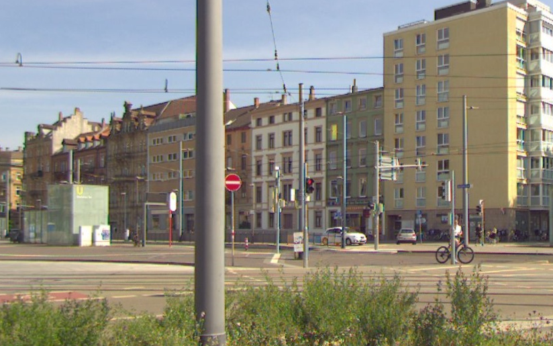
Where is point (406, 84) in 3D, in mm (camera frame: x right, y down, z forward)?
(14519, -9466, 73067)

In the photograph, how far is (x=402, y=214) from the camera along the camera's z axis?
72819mm

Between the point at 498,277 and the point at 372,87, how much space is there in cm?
6138

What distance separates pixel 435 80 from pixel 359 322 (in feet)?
216

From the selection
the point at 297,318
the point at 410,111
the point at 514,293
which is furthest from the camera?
the point at 410,111

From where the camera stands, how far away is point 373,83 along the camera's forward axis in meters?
75.9

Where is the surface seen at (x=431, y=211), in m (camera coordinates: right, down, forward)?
(16.73, 3.92, 69.74)

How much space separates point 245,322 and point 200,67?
2936mm

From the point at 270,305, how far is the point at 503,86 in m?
61.8

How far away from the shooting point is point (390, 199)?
73925mm

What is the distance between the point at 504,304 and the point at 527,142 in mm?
59664

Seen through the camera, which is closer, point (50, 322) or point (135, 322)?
point (50, 322)

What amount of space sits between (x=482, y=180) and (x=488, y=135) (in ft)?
14.4

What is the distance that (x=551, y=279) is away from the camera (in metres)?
16.2

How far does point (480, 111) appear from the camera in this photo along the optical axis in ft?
216

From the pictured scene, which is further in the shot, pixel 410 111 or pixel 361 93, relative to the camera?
pixel 361 93

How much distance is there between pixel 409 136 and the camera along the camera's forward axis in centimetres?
7238

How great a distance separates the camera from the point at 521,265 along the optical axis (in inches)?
852

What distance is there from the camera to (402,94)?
73476 millimetres

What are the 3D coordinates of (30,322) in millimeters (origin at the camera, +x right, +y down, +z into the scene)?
(-2249, 1333, 6243)

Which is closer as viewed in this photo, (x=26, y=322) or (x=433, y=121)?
(x=26, y=322)

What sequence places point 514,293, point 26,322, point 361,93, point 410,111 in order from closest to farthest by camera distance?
point 26,322 < point 514,293 < point 410,111 < point 361,93

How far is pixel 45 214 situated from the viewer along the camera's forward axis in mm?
49404
